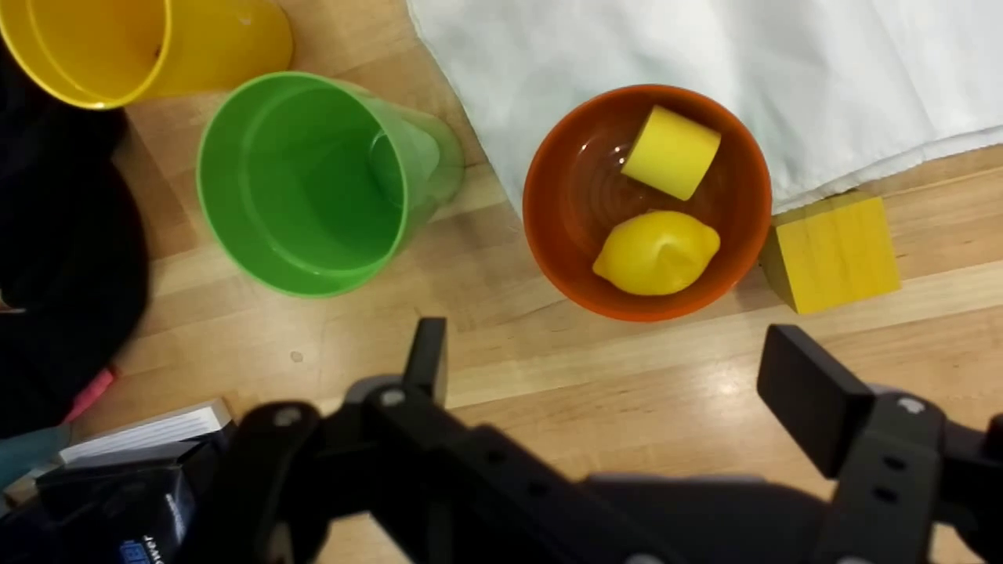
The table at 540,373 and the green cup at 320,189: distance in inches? 7.3
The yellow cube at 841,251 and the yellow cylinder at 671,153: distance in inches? 4.1
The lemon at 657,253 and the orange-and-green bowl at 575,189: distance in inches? 2.6
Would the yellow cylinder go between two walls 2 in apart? Yep
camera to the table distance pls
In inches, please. 15.3
